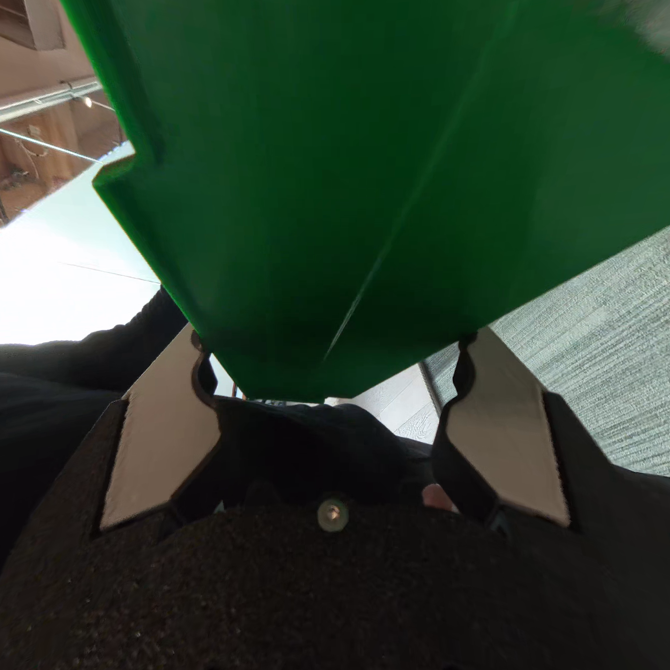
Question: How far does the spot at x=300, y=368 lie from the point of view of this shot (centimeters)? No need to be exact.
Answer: 12

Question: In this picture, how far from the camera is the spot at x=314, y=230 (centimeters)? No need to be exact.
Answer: 6

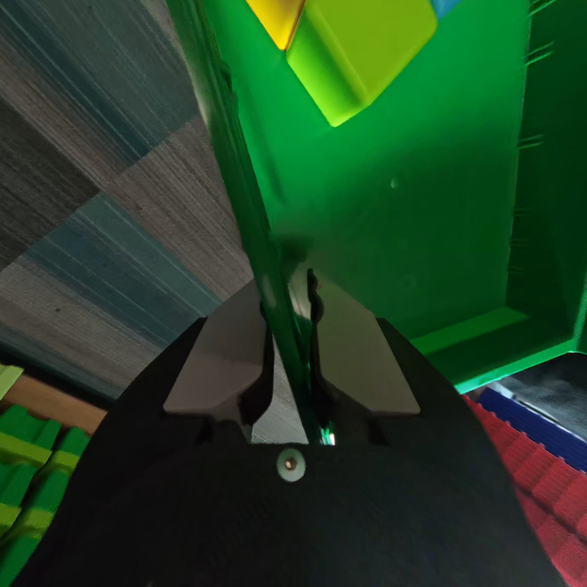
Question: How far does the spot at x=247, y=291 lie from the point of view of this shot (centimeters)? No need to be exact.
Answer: 11

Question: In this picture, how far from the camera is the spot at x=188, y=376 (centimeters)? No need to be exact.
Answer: 7

